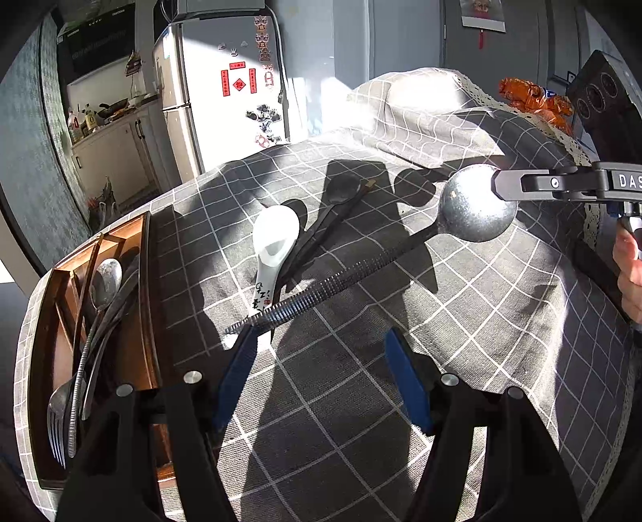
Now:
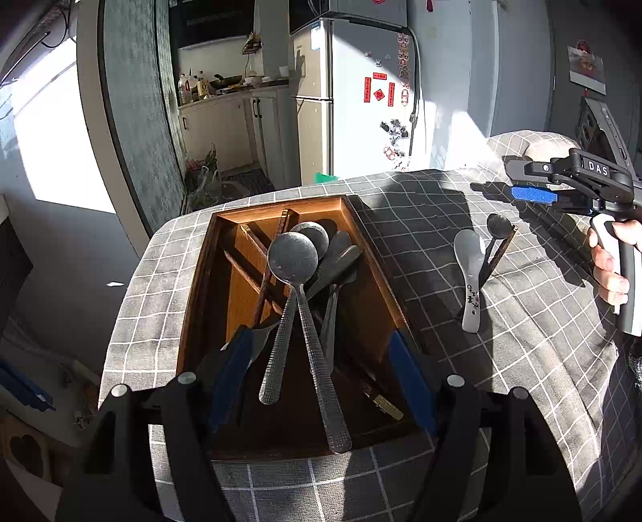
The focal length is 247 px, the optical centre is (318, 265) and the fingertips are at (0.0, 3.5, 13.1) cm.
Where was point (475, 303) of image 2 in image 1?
[261, 307]
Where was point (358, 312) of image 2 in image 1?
[127, 355]
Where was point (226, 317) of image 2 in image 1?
[53, 375]
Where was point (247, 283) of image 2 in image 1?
[65, 336]
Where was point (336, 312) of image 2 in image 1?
[101, 361]
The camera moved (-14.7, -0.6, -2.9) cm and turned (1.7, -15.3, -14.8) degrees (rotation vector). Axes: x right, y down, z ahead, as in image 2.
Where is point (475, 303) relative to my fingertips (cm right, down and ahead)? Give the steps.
Same point in image 1: (261, 307)
Lens distortion: too large to triangulate
Estimated depth ≈ 19.5 cm
Right of the camera ≈ 14.6 cm
Down from the camera ≈ 3.4 cm
Offset = (right, down, depth) − fingertips = (14.6, 3.4, 19.5) − (0.0, 3.5, 13.1) = (14.6, -0.1, 6.4) cm
Would the fingertips close on that exact spot? no
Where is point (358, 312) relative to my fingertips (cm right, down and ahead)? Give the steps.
Same point in image 1: (127, 355)
Lens distortion: too large to triangulate
Estimated depth ≈ 19.9 cm
Right of the camera = (x − centre x) × depth / focal length = (358 − 318) × 19.9 / 247 = 3.2 cm
Down from the camera = (y − centre y) × depth / focal length = (312 − 265) × 19.9 / 247 = 3.8 cm
Offset = (right, down, depth) − fingertips = (3.2, 3.8, 19.9) − (0.0, 3.5, 13.1) = (3.2, 0.3, 6.8) cm
Would the fingertips close on that exact spot? no
